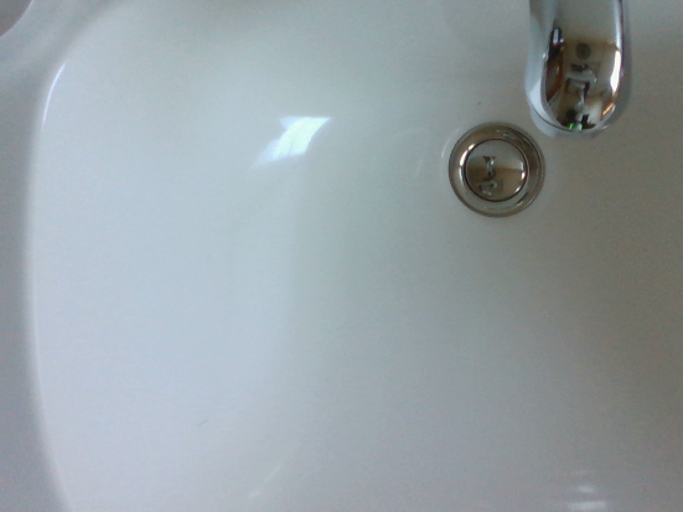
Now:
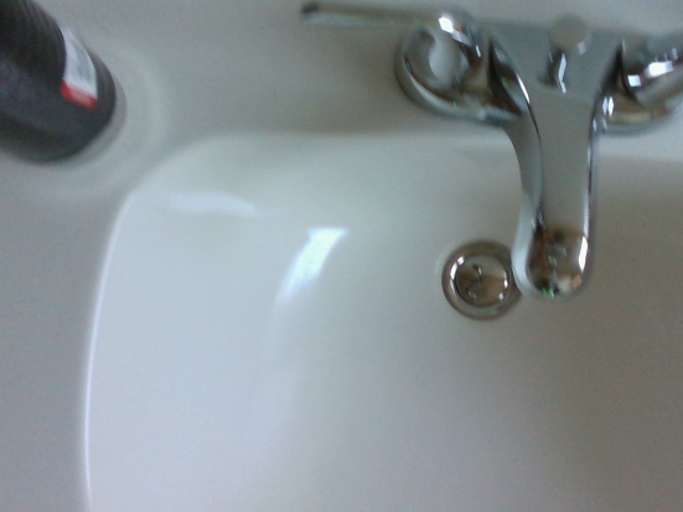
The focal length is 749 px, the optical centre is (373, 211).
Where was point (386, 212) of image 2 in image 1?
[373, 94]
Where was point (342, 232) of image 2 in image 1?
[323, 121]
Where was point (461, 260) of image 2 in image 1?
[470, 149]
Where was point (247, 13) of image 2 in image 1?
out of view
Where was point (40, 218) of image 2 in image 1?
out of view
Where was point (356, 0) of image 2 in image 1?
out of view
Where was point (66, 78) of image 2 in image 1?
out of view
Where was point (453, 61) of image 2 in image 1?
out of view
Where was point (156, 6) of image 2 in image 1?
out of view
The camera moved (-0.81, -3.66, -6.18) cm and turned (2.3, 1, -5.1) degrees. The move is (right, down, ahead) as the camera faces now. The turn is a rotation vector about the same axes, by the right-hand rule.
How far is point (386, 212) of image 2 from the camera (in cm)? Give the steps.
Match in image 1: (373, 94)
Lens distortion: small
Without the rotation = (373, 94) rotated by (-2.3, -1, 5.1) degrees = (369, 124)
Disparity in y = 124 - 212 = -88 px
Pixels from centre = 124 - 211 = -87 px
Depth = (focal length * move down - pixels from centre * move ahead) / disparity = (749 * (-3.66) - (-87) * (-6.18)) / (-88) = (-2741.34 - 537.66) / (-88) = -3279 / (-88) = 37.3 cm
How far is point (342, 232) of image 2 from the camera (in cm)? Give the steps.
Match in image 1: (323, 121)
Lens distortion: small
Without the rotation = (323, 121) rotated by (-2.3, -1, 5.1) degrees = (317, 147)
Disparity in y = 147 - 232 = -85 px
Pixels from centre = 147 - 211 = -64 px
Depth = (focal length * move down - pixels from centre * move ahead) / disparity = (749 * (-3.66) - (-64) * (-6.18)) / (-85) = (-2741.34 - 395.52) / (-85) = -3136.86 / (-85) = 36.9 cm
